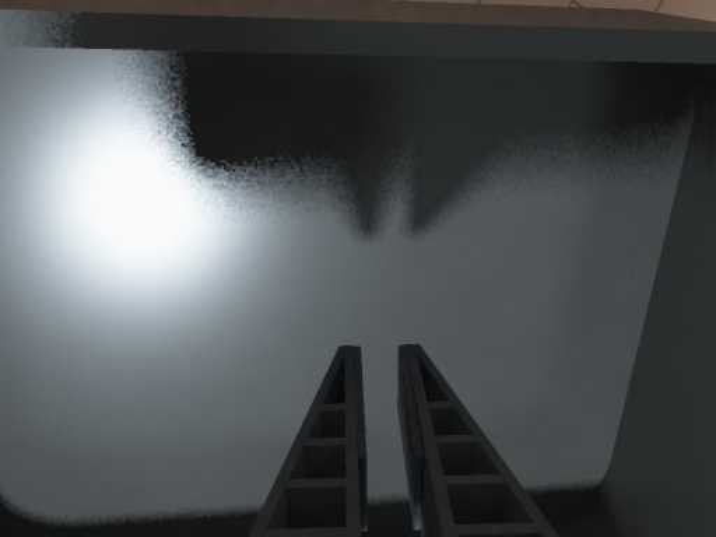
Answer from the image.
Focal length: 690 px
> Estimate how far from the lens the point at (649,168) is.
6.5 inches
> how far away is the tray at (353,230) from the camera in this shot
6.3 inches
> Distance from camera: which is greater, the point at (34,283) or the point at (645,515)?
the point at (645,515)
